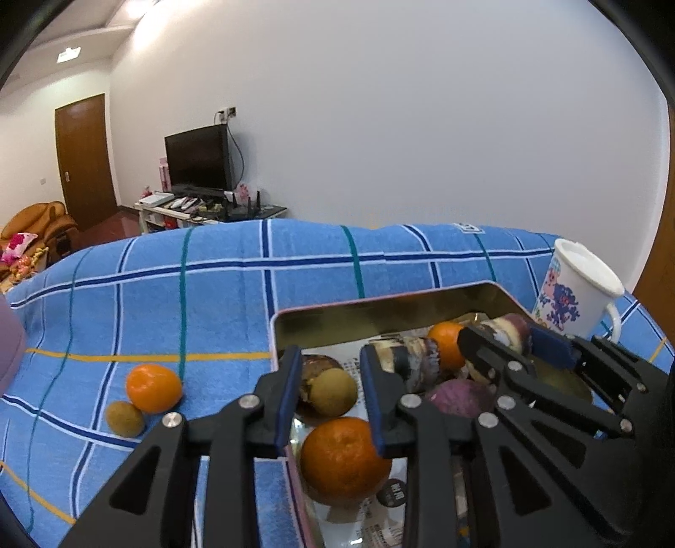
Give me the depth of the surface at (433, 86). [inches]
30.2 inches
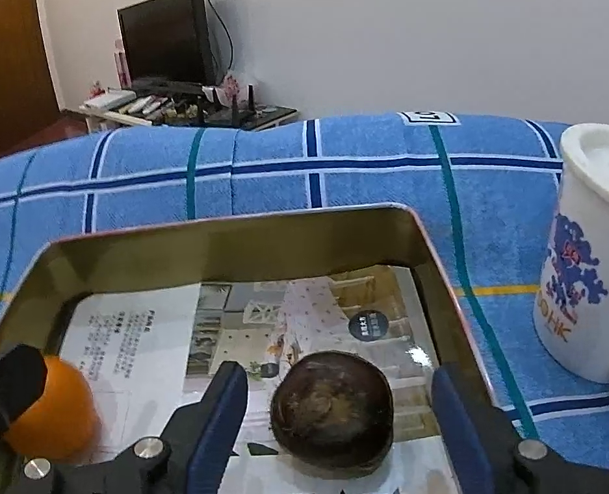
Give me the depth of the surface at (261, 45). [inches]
57.0 inches
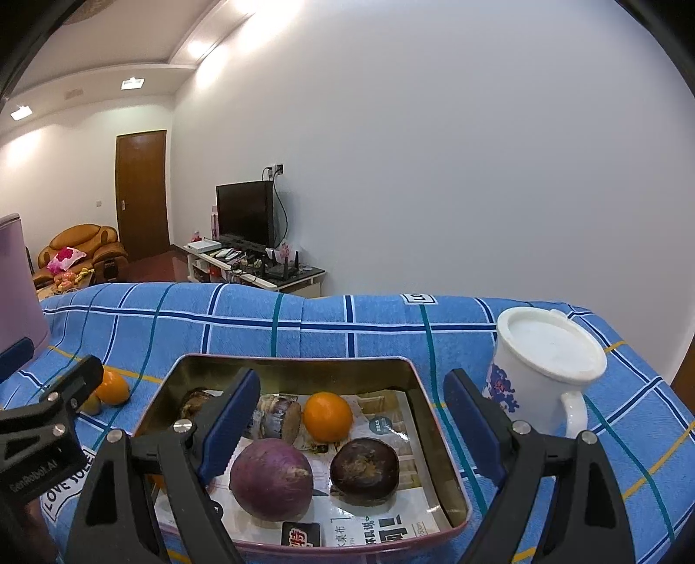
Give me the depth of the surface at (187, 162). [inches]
104.2 inches
